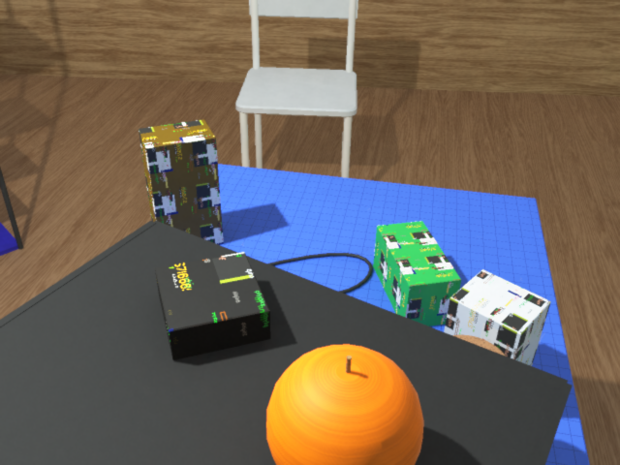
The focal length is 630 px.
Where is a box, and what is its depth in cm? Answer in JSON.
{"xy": [212, 305], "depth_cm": 43.5}
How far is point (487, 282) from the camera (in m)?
0.671
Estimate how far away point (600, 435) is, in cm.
165.7
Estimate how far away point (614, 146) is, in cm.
308.8
